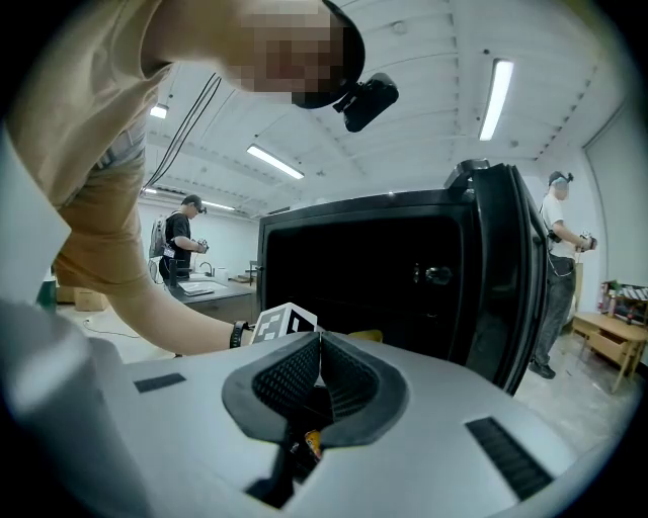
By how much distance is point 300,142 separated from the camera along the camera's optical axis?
2.61 metres

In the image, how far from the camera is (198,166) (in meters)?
2.89

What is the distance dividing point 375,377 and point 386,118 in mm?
3127

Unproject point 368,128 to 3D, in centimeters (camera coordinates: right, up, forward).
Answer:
(78.0, 227.4, 221.4)

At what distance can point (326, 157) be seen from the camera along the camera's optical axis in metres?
3.19

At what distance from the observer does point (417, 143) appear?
7.884 feet

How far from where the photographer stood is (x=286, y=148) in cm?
278.4

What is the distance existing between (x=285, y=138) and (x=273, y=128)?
317mm

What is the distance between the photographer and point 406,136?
2262 millimetres

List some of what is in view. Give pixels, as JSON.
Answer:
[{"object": "fridge", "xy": [385, 274]}]

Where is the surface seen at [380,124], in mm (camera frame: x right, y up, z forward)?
(967, 2275, 2080)

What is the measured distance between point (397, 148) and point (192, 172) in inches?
202.45

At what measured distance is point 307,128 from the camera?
2.25m

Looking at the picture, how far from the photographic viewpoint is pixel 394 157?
3.04 metres

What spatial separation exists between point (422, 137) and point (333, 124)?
1726 mm
